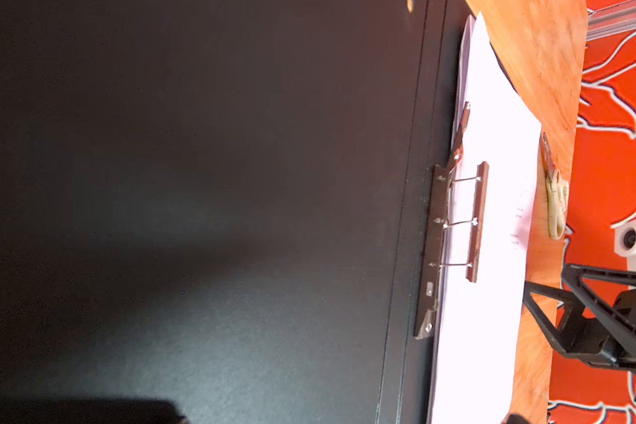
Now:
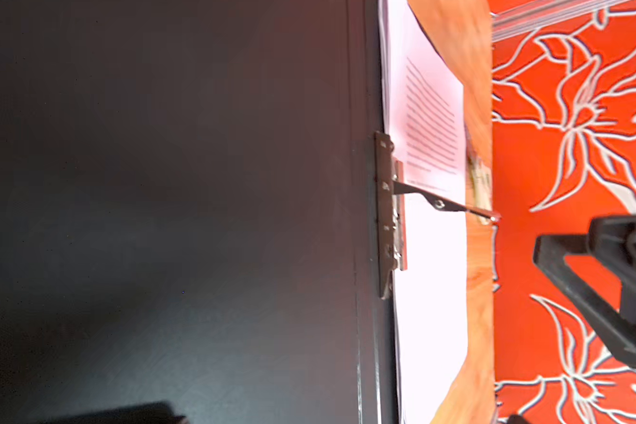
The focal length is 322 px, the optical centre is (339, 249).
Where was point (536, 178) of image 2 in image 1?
[622, 193]
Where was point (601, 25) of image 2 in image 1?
out of view
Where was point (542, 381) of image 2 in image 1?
[604, 408]
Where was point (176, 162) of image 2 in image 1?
[311, 201]
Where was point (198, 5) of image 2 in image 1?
[334, 78]
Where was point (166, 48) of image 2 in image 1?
[313, 116]
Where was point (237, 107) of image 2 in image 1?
[353, 153]
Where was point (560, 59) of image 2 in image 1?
out of view
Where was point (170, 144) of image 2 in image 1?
[309, 188]
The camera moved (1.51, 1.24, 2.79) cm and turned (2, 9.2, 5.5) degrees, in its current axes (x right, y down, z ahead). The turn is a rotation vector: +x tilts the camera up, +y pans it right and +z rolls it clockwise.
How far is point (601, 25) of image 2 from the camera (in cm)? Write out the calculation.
In image 1: out of view, so can't triangulate
Depth ≈ 58.6 cm
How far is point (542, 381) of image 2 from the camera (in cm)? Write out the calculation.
In image 1: (604, 408)
Lens distortion: small, but non-square pixels can throw off triangulation
Depth ≈ 65.7 cm
